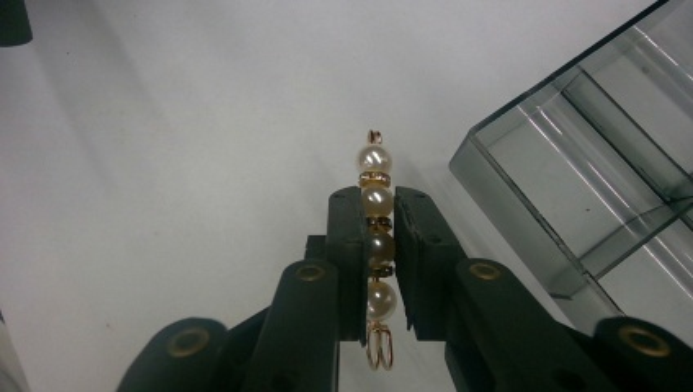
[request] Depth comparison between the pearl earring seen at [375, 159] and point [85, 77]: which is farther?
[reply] point [85, 77]
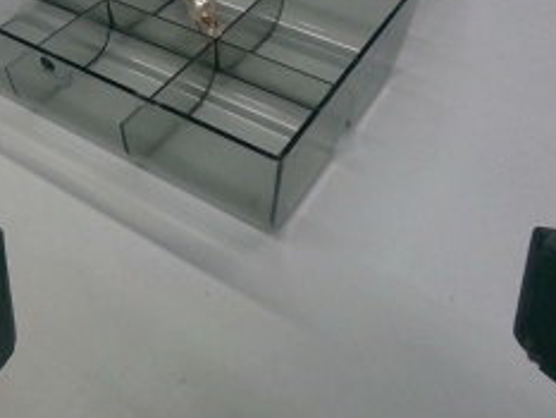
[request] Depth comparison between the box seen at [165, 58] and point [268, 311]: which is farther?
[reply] the box seen at [165, 58]
